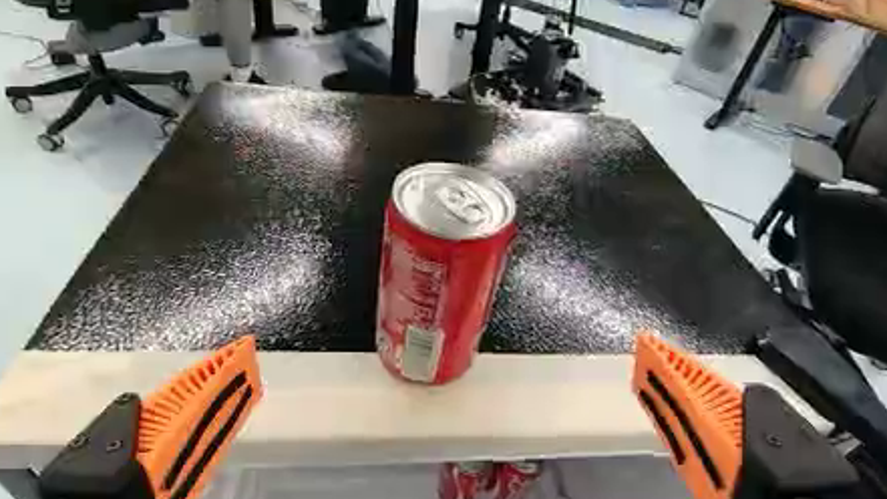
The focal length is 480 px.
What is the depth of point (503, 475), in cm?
53.4
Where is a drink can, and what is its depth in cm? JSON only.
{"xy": [515, 475], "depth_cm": 52.3}
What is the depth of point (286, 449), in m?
0.218
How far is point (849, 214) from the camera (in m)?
1.171
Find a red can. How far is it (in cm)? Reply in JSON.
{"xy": [449, 218], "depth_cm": 19.5}
